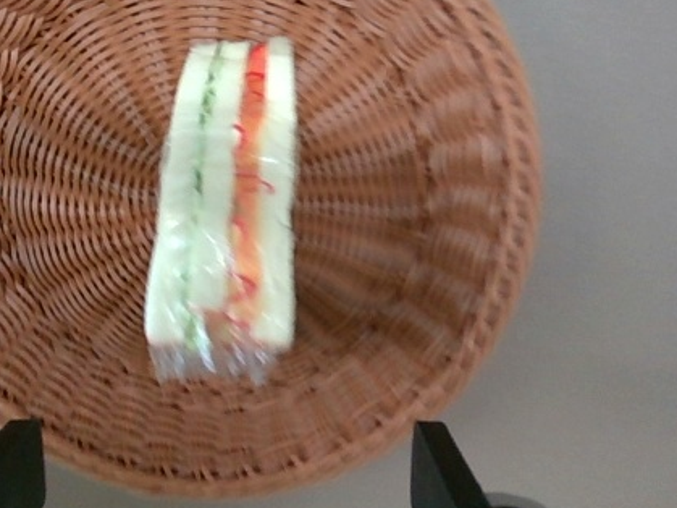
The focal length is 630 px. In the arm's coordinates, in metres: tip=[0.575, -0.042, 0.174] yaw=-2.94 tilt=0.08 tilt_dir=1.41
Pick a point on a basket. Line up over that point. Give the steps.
Basket: pixel (39, 39)
Spot straight below the gripper: (245, 355)
Error right in the picture ~ -0.103 m
Error up in the picture ~ 0.108 m
Picture right, in the arm's axes = (cos(yaw), sin(yaw)) = (cos(-2.94), sin(-2.94)) = (-0.980, -0.200)
Picture up, in the arm's axes = (-sin(yaw), cos(yaw)) = (0.200, -0.980)
Move = error right * picture right + error up * picture up = -0.103 * (-0.980, -0.200) + 0.108 * (0.200, -0.980) = (0.123, -0.085) m
New position = tip + move = (0.575, -0.042) + (0.123, -0.085) = (0.698, -0.127) m
Length of the move = sqrt(0.123**2 + (-0.085)**2) = 0.150 m
Lined up already (within 0.02 m)? 0.150 >= 0.02, so no
